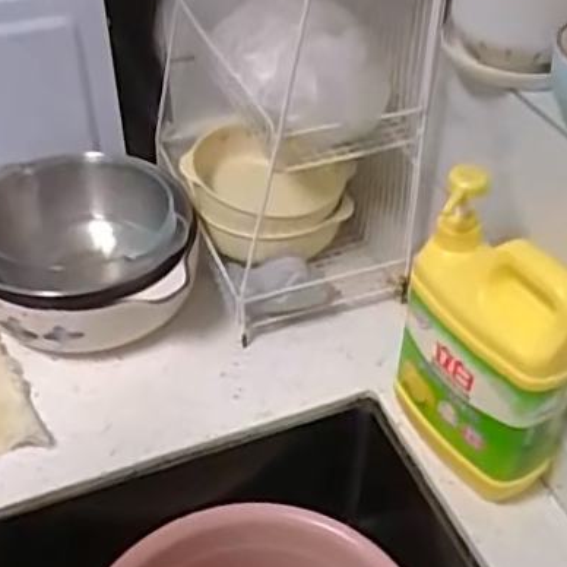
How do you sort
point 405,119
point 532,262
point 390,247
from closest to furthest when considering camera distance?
point 532,262
point 405,119
point 390,247

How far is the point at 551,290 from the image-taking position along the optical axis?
0.567 m

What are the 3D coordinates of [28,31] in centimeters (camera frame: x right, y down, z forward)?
(-24.3, -23.9, 79.9)

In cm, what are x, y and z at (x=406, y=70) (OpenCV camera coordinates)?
(11.6, -19.8, 77.7)

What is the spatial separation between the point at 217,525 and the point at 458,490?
0.789 ft

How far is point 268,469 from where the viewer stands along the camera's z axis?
78.0 centimetres

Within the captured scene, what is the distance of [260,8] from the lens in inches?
33.18

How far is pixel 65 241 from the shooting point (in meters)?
0.854

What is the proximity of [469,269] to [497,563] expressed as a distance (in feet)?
0.763

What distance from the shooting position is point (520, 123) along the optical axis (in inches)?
25.16

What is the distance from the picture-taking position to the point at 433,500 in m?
0.708

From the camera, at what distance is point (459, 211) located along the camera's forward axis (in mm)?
603

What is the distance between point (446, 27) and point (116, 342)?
1.314 ft

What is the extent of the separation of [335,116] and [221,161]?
0.262m

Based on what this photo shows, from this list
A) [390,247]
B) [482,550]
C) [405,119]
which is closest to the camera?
[482,550]

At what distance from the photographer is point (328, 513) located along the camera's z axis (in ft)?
2.513

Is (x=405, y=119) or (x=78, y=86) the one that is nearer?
(x=405, y=119)

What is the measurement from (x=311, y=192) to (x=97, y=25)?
0.898 feet

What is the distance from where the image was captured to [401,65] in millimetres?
770

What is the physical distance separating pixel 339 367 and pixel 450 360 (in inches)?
6.93

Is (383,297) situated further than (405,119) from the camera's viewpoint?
Yes

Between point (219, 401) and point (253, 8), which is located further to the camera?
point (253, 8)

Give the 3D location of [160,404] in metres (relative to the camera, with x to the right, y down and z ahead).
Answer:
(-0.112, 0.110, 0.748)
